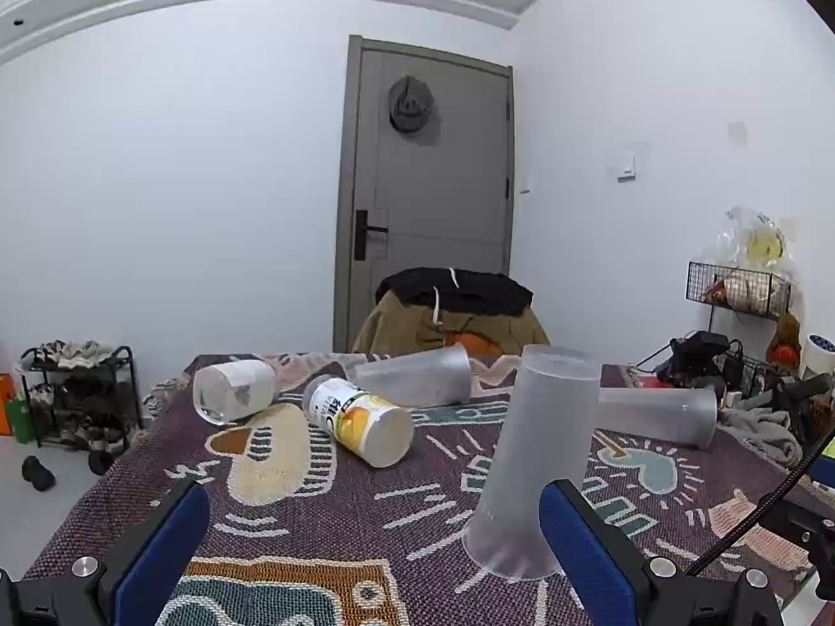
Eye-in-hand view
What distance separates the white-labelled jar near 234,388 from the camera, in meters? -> 0.42m
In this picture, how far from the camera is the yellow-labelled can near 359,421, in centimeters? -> 37cm
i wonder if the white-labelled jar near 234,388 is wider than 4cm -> Yes
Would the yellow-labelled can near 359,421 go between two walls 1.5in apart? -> No
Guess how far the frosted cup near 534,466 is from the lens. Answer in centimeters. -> 22cm
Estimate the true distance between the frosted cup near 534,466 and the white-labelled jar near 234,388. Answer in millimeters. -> 325mm
